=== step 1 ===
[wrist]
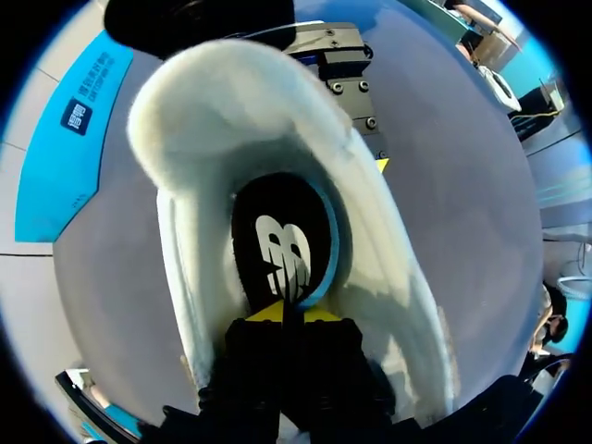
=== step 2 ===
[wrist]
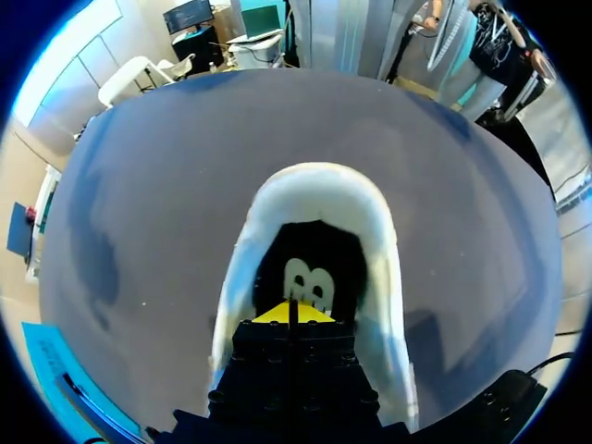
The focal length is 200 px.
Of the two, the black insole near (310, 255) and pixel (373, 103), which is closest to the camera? The black insole near (310, 255).
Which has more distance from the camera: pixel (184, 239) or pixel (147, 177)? Pixel (147, 177).
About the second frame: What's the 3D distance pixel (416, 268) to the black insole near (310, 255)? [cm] 12.7 centimeters.
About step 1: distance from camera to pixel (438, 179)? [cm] 13.4 centimeters.
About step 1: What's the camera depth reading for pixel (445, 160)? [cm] 13.4 centimeters.
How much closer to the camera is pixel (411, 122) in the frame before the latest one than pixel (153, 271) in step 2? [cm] 2.9 centimeters.
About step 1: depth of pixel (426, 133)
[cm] 13.7 centimeters.
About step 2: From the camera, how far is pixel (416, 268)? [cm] 15.7 centimeters.
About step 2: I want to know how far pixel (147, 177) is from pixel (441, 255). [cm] 36.7 centimeters.
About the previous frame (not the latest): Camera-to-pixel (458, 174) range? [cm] 13.2 centimeters.
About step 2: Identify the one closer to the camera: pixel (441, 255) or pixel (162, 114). Pixel (441, 255).
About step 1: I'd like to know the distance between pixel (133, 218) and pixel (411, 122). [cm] 28.8 centimeters.
